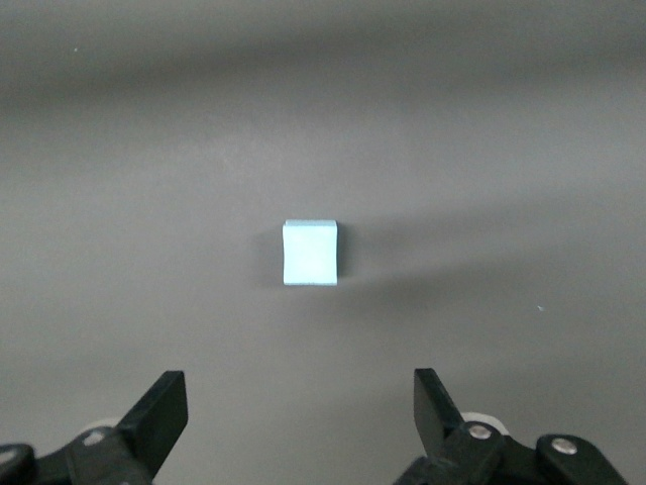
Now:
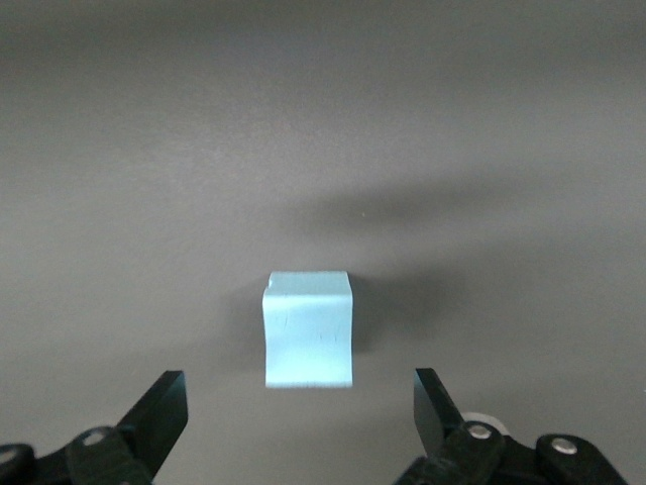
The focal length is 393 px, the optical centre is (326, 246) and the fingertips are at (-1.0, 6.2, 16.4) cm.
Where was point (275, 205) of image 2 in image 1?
[289, 177]
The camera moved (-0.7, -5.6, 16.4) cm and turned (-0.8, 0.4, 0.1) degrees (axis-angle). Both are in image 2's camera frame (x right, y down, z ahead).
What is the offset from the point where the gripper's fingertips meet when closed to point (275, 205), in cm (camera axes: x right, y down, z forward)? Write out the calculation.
Match in image 1: (289, 177)
Lens distortion: small
With the camera's turn undone = (289, 177) rotated by (0.8, -0.4, -0.1) degrees = (286, 171)
Shift in y = 171 - 205 = -34 px
Pixels from centre = 171 - 246 = -75 px
Depth = (focal length * move down - pixels from centre * move ahead) / shift = (393 * (-5.6) - (-75) * 16.4) / (-34) = (-2200.8 - (-1230)) / (-34) = -970.8 / (-34) = 28.6 cm
Right of the camera = (x - centre x) * depth / focal length = (275 - 326) * 28.6 / 393 = -3.7 cm
Down from the camera = (y - centre y) * depth / focal length = (205 - 246) * 28.6 / 393 = -3.0 cm
Offset = (right, down, depth) - fingertips = (-3.7, -3.0, 28.6) - (-1.0, 6.2, 16.4) = (-2.7, -9.2, 12.2) cm
Between the fingers? no
